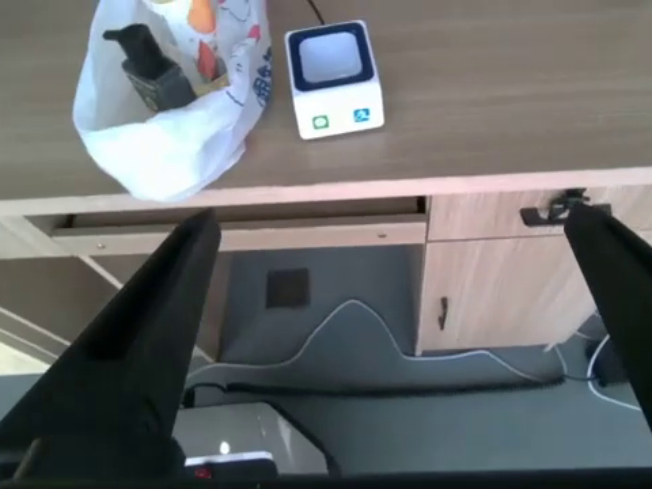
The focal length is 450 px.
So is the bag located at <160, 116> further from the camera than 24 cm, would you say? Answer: yes
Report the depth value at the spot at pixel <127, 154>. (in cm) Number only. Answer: 40.4
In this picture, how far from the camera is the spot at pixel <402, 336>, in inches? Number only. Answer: 43.1
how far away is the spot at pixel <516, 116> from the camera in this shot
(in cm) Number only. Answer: 47.3
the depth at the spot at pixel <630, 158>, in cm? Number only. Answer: 42.5
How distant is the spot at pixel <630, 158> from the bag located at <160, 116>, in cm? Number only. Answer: 45.8
